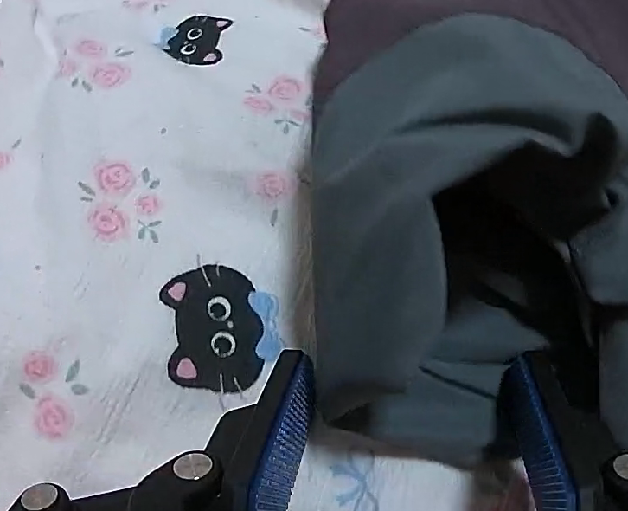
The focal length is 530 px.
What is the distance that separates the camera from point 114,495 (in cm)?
7.8

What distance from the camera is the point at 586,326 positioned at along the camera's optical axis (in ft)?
0.347

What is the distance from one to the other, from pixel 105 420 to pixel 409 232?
3.14 inches

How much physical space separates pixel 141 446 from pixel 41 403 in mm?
27

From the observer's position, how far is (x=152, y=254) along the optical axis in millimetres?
134

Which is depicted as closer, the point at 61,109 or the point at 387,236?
the point at 387,236

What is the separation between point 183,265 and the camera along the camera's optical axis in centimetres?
13.3

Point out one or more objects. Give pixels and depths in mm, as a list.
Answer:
- pink cat-and-rose duvet [15,164]: 144 mm

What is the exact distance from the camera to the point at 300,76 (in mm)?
178

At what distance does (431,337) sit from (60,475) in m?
0.089

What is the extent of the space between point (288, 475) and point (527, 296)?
66 mm

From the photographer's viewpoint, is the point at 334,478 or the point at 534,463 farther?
the point at 334,478

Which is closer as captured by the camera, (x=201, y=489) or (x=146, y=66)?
(x=201, y=489)

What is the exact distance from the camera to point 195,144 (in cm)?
15.5

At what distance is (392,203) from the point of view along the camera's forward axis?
104 millimetres

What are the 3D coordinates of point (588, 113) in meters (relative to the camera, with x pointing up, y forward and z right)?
(0.031, 0.101, 0.059)

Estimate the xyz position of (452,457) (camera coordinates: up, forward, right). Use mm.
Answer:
(-48, 114, 31)

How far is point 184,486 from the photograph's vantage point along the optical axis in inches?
2.95
